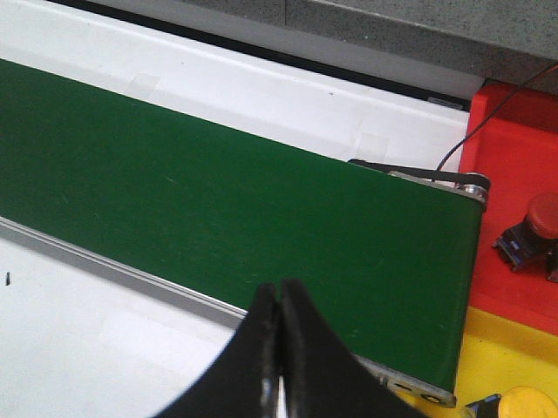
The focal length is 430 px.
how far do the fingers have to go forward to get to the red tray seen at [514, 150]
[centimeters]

35

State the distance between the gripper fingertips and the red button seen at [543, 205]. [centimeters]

30

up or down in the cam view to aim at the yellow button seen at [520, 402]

down

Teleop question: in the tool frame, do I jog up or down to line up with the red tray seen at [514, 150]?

down

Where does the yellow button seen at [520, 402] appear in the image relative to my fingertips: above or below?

below

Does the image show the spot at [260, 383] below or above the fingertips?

below

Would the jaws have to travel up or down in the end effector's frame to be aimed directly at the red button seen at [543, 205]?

down

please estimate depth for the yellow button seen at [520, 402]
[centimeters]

26

